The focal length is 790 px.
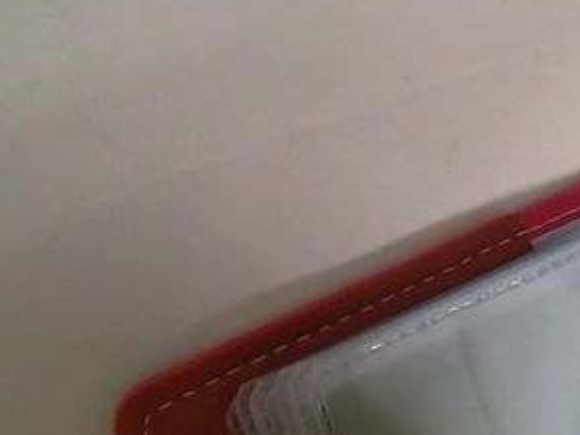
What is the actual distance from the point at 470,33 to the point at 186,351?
2.18 inches

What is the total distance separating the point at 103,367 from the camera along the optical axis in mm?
94

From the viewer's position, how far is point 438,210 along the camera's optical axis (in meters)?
0.104

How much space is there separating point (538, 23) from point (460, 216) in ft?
0.096

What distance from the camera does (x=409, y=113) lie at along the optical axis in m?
0.103

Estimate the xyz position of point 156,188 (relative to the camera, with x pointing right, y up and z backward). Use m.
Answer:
(-0.016, 0.003, -0.095)

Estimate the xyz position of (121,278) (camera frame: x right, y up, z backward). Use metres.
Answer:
(-0.019, -0.007, -0.094)

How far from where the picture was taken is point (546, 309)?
0.103m

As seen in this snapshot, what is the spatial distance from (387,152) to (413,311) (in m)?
0.021

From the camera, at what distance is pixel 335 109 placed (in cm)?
10.0

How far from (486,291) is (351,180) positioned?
0.90 inches

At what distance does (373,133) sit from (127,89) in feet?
0.100

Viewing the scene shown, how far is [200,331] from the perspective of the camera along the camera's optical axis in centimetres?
9.6

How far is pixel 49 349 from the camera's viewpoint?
0.302ft

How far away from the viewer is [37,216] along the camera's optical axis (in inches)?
3.62

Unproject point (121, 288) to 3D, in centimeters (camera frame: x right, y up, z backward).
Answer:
(-1.9, -0.8, -9.4)

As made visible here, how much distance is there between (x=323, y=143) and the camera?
100mm
